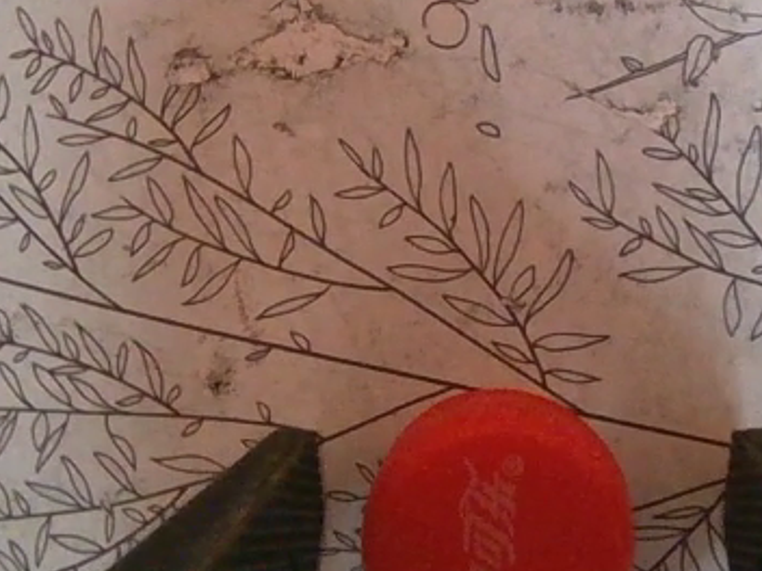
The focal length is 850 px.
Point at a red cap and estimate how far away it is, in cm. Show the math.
Pixel: (496, 533)
Edge pixels: (362, 537), (633, 537)
Span in pixels = 633 - 362 = 271 px
True span ~ 2.9 cm
Distance from the camera = focal length * true span / span in pixels = 850 * 2.9 / 271 = 9.1 cm
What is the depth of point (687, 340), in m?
0.100
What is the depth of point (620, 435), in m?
0.100
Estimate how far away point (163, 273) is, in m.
0.103
